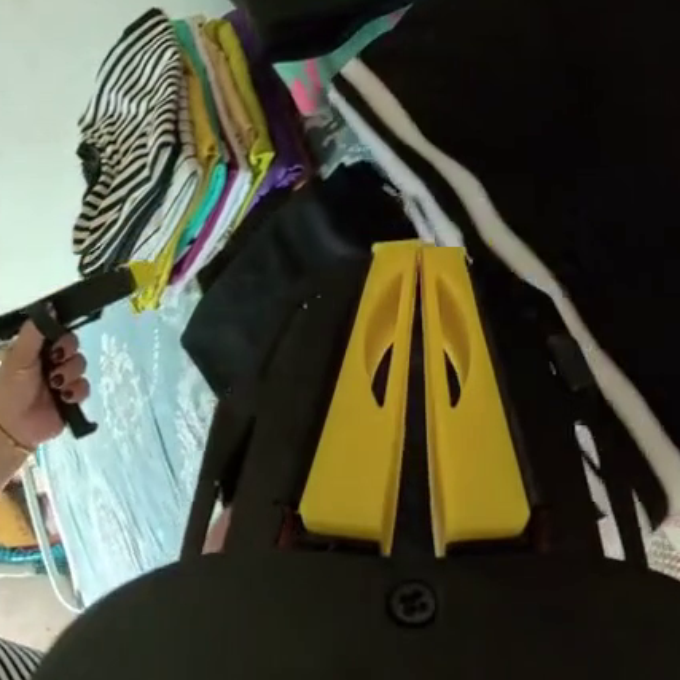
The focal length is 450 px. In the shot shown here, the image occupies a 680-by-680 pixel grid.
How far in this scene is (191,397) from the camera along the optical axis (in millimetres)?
613

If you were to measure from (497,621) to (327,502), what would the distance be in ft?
0.101

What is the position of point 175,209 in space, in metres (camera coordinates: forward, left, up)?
(0.457, 0.181, 0.134)

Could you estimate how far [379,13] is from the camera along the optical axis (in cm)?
29.6

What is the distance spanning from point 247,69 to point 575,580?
1.852 feet

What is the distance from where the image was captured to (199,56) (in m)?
0.470

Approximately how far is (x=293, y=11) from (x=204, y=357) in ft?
1.012

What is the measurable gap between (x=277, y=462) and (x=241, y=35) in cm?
59.3

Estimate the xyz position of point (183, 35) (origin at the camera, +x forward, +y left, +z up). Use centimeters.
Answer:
(46.0, 21.0, 36.5)

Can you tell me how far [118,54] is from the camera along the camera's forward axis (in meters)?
0.461

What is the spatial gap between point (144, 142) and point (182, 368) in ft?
1.035

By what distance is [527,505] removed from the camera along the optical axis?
6.4cm

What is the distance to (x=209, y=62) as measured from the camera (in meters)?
0.470

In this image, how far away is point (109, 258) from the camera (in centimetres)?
51.2

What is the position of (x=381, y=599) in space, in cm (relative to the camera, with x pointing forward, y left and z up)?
(5.1, -0.4, -3.2)

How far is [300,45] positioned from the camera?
30.8cm

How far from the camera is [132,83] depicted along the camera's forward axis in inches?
18.35

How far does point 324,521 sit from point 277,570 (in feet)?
0.042
